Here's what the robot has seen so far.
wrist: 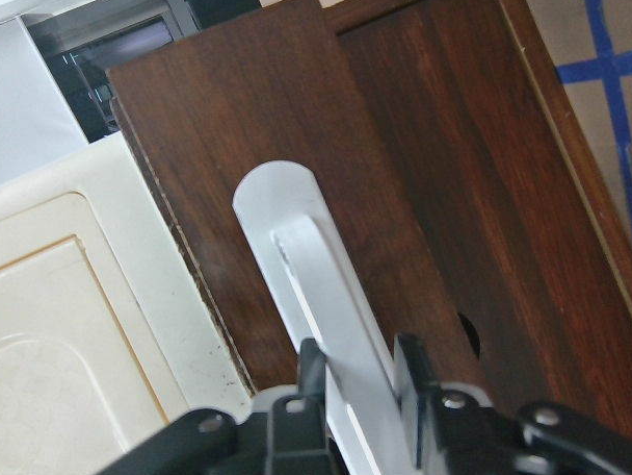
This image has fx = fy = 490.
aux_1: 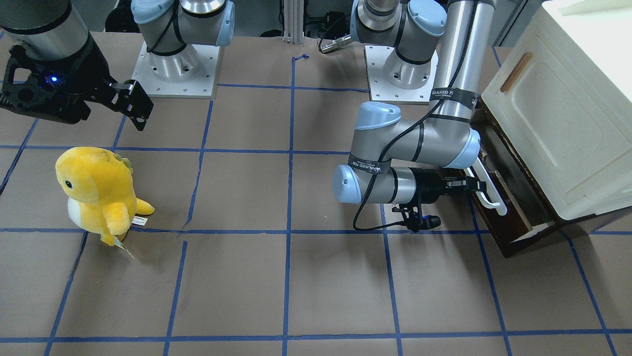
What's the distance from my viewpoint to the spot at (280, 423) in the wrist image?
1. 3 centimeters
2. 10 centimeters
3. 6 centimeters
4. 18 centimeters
2
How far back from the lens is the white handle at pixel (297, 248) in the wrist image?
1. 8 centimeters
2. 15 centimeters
2
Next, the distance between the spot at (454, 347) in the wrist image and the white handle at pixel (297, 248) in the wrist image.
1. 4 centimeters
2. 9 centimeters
2
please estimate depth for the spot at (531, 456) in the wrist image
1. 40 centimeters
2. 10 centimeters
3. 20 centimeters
2
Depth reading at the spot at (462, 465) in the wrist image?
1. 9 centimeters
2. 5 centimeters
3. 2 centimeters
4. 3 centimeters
1
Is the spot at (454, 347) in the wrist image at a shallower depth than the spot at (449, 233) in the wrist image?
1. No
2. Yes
2
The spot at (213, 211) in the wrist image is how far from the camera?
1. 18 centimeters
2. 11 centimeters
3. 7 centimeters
1
